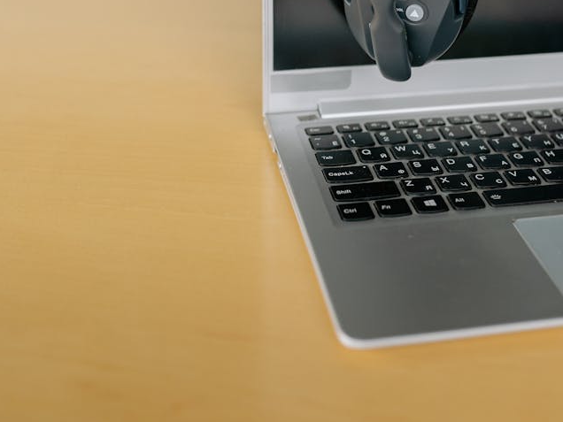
Q: depth of the black keyboard key at column 363, row 191
Reply in plain English.
A: From where the picture was taken, the black keyboard key at column 363, row 191 is about 25.4 in away.
Q: Along its longest axis, how long is the black keyboard key at column 363, row 191? Reply in plain English.
A: The longest measurement of the black keyboard key at column 363, row 191 is around 1.4 in.
